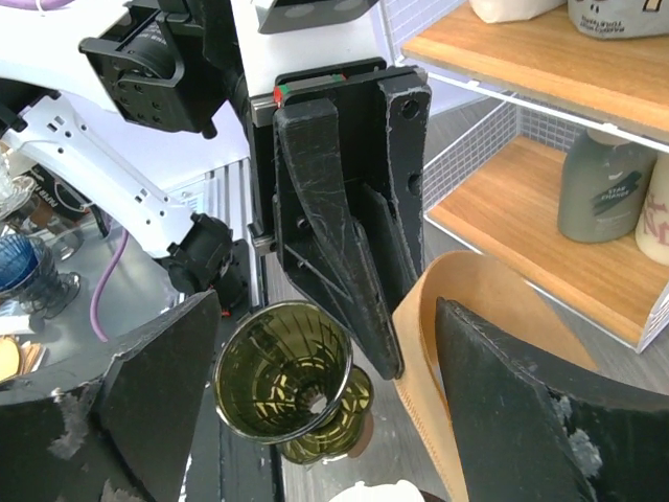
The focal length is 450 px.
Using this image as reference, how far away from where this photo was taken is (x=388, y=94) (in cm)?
17.6

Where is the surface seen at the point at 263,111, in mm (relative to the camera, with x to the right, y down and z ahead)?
(-28, -55, 178)

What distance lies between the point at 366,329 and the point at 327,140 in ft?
0.276

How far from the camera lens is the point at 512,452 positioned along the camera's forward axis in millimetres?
84

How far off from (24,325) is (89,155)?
1.337 feet

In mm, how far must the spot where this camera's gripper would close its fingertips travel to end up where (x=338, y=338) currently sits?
189

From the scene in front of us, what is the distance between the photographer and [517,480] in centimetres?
8.2

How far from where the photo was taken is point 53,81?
328mm

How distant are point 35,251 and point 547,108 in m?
0.723

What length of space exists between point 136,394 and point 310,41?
0.482 ft

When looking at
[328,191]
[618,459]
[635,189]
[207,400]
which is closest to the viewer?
[618,459]

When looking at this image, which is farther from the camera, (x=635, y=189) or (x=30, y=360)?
(x=30, y=360)

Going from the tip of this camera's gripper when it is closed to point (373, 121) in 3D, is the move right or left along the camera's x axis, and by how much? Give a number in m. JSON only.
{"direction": "right", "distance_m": 0.020}

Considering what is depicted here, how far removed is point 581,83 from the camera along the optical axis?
0.335 meters

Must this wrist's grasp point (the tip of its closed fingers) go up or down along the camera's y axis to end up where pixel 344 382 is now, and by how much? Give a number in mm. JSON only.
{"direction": "down", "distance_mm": 69}

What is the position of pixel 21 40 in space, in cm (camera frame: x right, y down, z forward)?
(-21.8, -14.7, 31.2)

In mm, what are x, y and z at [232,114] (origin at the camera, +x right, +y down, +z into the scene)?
(-178, -239, 791)

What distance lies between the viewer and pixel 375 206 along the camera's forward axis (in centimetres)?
20.2

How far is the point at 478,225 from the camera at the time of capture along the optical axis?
584mm

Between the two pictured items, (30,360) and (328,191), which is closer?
(328,191)

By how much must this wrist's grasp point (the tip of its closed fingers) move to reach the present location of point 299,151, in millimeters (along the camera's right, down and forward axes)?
(-10, -55, 22)

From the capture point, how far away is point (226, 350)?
34.2 centimetres

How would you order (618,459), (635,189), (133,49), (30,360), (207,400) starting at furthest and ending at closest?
(30,360) → (207,400) → (635,189) → (133,49) → (618,459)

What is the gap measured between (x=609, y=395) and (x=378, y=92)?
0.144 m

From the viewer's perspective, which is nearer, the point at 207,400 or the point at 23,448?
the point at 23,448

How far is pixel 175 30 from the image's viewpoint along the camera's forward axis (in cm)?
24.7

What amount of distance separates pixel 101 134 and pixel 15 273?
0.261 m
